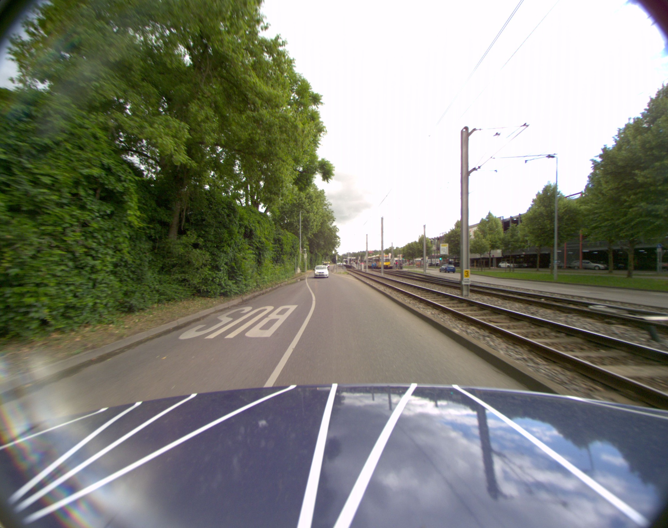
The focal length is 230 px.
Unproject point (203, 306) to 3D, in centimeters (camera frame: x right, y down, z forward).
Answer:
(-494, 148, 878)

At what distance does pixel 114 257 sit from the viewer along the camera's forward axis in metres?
6.57

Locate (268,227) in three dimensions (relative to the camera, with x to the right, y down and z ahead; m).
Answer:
(-4.46, -2.62, 15.66)

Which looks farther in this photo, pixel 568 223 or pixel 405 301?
pixel 568 223

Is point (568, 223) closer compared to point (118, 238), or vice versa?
point (118, 238)

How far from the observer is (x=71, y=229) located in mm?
4504

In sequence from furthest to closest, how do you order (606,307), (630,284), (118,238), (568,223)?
(568,223)
(630,284)
(606,307)
(118,238)

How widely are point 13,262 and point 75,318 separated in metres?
1.34

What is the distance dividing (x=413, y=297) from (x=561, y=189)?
27387mm

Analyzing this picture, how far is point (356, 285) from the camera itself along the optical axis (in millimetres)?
17226

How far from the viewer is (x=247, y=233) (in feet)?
40.4

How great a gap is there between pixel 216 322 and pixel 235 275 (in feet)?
13.2

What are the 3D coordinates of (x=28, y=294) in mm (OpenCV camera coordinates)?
(-5244, 470, 4006)

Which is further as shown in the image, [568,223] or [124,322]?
[568,223]

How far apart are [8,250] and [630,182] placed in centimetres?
2792

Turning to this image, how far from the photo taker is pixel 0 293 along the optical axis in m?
3.86

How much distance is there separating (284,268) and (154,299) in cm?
1441

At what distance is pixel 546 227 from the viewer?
25480 millimetres

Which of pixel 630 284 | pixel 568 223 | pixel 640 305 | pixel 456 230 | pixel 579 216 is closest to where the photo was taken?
pixel 640 305

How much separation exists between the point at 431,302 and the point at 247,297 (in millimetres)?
8456

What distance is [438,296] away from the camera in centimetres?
1074

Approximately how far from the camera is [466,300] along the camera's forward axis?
987cm

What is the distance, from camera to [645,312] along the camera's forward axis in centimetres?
707
